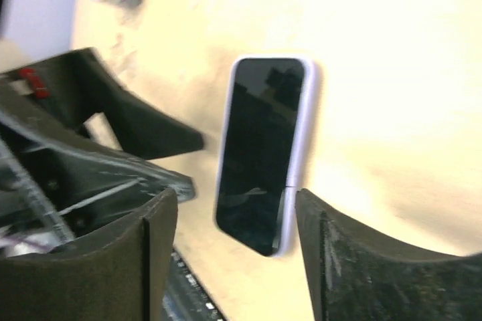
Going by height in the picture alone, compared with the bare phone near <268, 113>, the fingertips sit lower.
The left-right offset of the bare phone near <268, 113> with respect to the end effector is 23 mm right.
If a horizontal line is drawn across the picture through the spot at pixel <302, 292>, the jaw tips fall above it.
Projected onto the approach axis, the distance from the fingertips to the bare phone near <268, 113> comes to 80 mm.
